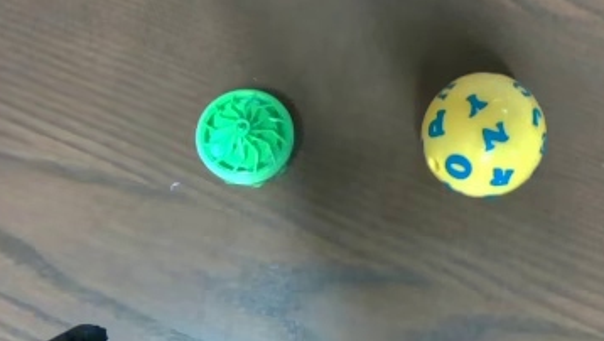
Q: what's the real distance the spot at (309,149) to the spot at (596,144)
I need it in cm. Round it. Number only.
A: 17
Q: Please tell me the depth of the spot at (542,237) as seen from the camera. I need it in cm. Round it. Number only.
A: 31
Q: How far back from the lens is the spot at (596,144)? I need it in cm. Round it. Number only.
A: 32
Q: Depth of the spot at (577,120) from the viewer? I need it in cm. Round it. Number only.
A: 32
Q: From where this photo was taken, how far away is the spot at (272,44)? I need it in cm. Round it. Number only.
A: 33
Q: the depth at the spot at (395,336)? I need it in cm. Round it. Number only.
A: 30
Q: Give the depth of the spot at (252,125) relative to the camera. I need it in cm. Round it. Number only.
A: 29
